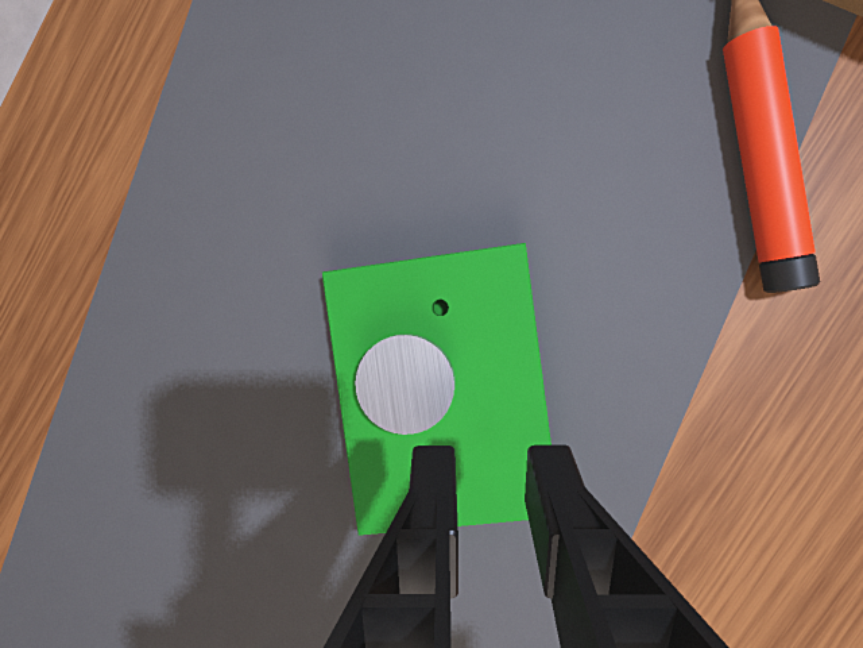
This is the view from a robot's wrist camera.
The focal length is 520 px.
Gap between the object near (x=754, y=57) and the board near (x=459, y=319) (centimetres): 7.9
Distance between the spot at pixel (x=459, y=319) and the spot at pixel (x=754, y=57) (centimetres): 13.1
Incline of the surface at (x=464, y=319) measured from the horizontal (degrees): 0
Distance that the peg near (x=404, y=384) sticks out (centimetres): 0.7
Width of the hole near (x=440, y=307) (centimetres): 0.6
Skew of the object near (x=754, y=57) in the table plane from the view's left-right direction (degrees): 80
